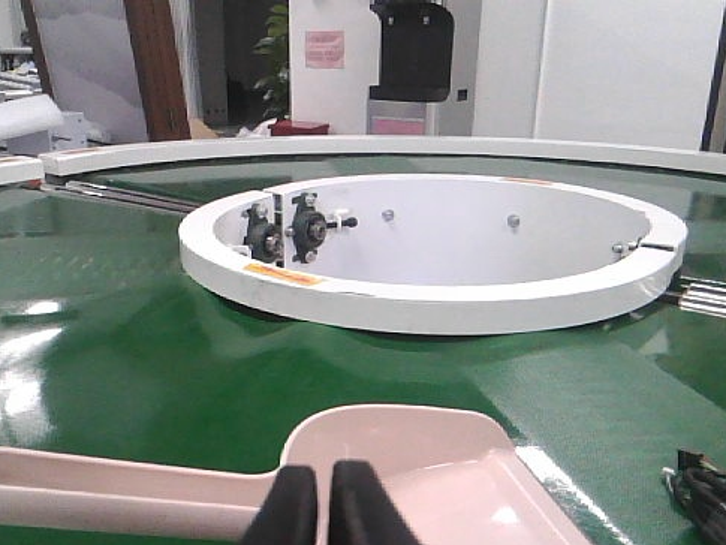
- With respect to the gripper, is the dustpan at (466, 509) located on the left or on the right? Reply in plain English.
- Horizontally, the dustpan at (466, 509) is offset from the gripper to the right.
- Along the approach direction, how far must the gripper still advance to reach the dustpan at (466, 509)? Reply in plain English.
- Only counting the approach direction, the dustpan at (466, 509) is forward of the fingertip plane by 0.234 m.
